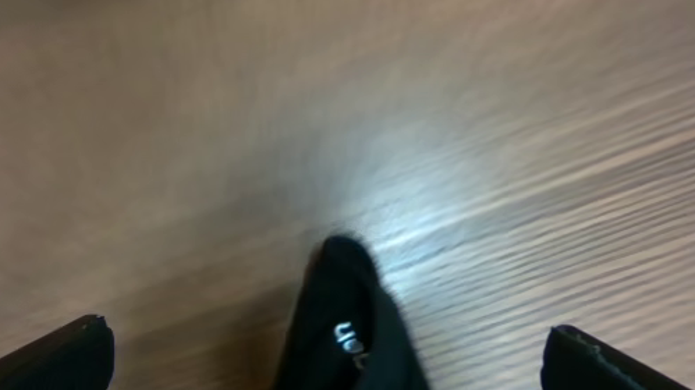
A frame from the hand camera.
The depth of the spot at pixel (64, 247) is 0.195m.
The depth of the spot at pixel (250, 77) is 0.211m.
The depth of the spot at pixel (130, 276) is 0.194m.
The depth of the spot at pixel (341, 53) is 0.214m.
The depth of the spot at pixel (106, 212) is 0.198m.
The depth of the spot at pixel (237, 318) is 0.193m.
